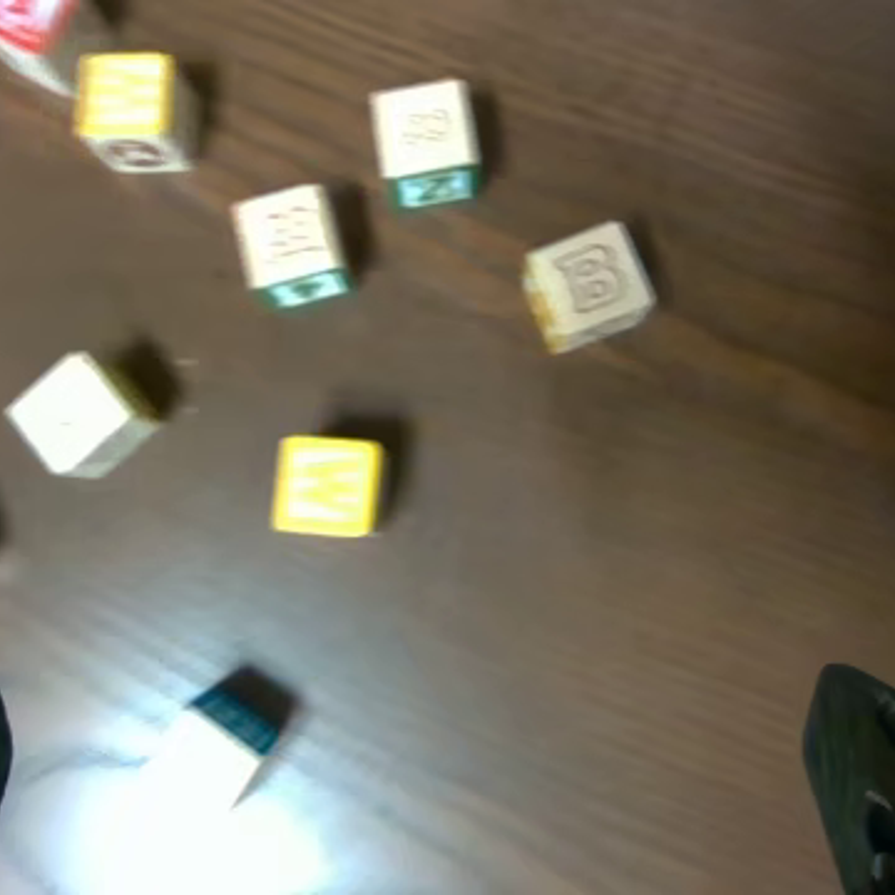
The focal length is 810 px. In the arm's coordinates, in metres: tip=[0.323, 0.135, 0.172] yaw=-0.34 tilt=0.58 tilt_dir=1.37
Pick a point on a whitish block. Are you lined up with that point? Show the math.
Whitish block: pixel (587, 289)
Going straight down, the gripper lands at: (440, 622)
Error right in the picture ~ 0.048 m
Error up in the picture ~ 0.105 m
Picture right, in the arm's axes = (cos(yaw), sin(yaw)) = (cos(-0.34), sin(-0.34)) = (0.943, -0.333)
Picture up, in the arm's axes = (-sin(yaw), cos(yaw)) = (0.333, 0.943)
Move = error right * picture right + error up * picture up = 0.048 * (0.943, -0.333) + 0.105 * (0.333, 0.943) = (0.080, 0.083) m
Goal = tip + move = (0.323, 0.135) + (0.080, 0.083) = (0.403, 0.218) m
Distance to move = sqrt(0.080**2 + 0.083**2) = 0.115 m
Lined up (within 0.02 m)? 0.115 >= 0.02, so no
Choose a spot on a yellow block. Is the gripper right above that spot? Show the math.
Yellow block: pixel (329, 468)
Going straight down, the gripper lands at: (440, 622)
Error right in the picture ~ -0.033 m
Error up in the picture ~ 0.050 m
Picture right, in the arm's axes = (cos(yaw), sin(yaw)) = (cos(-0.34), sin(-0.34)) = (0.943, -0.333)
Picture up, in the arm's axes = (-sin(yaw), cos(yaw)) = (0.333, 0.943)
Move = error right * picture right + error up * picture up = -0.033 * (0.943, -0.333) + 0.050 * (0.333, 0.943) = (-0.014, 0.058) m
Goal = tip + move = (0.323, 0.135) + (-0.014, 0.058) = (0.309, 0.193) m
Distance to move = sqrt((-0.014)**2 + 0.058**2) = 0.060 m
Lined up (within 0.02 m)? 0.060 >= 0.02, so no
